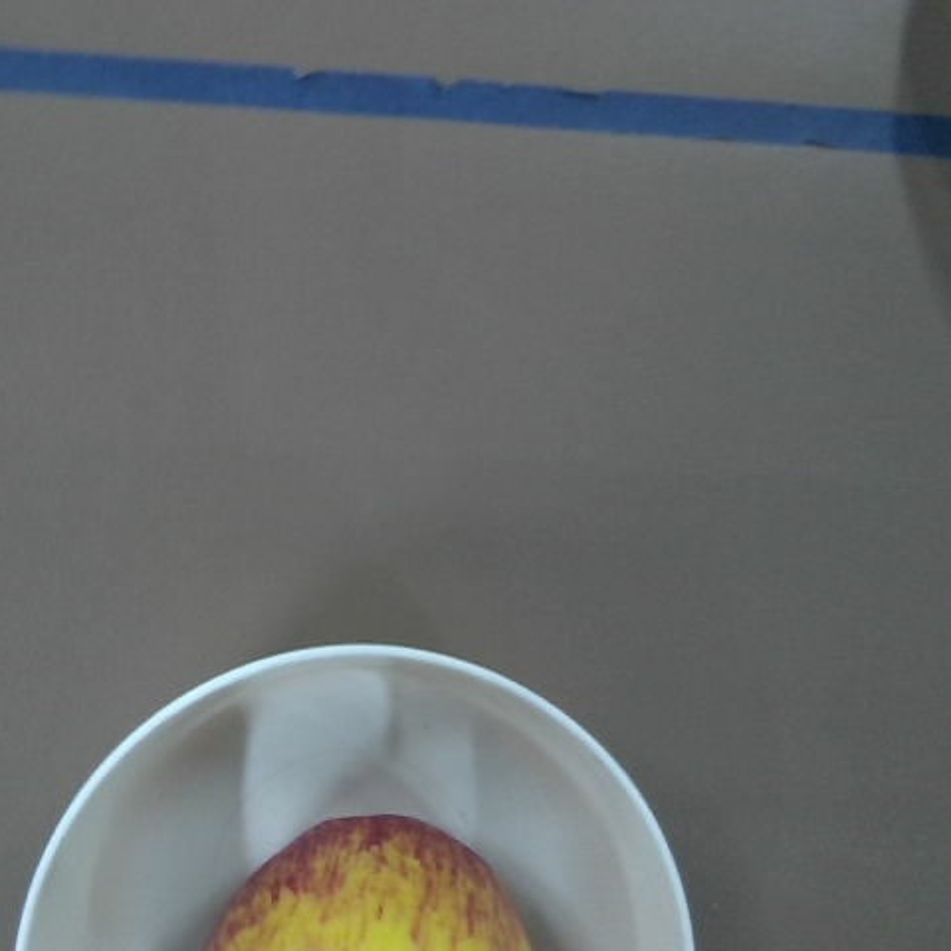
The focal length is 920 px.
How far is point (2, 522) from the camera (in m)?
0.208
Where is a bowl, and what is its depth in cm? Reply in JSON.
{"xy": [304, 738], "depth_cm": 19.2}
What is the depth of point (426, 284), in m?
0.211
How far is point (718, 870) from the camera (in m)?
0.209
